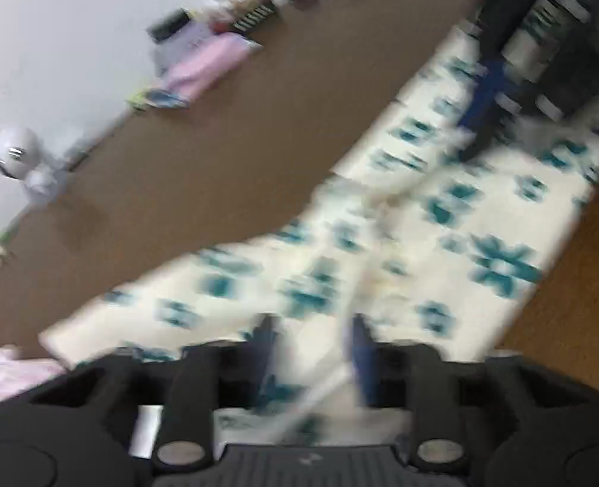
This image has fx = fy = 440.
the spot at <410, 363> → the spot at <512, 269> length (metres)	0.113
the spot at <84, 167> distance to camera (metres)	0.617
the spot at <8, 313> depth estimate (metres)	0.418
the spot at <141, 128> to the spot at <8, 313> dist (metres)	0.317
